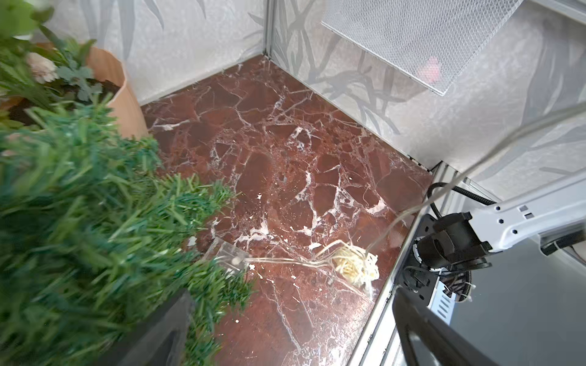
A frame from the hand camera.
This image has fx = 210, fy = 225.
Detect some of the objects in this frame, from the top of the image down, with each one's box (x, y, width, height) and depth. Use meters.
orange plant pot: [87, 48, 61, 91], 0.346 m
pink object: [417, 56, 24, 28], 0.446 m
cream string bundle: [244, 102, 342, 193], 0.425 m
clear plastic piece: [204, 238, 47, 37], 0.378 m

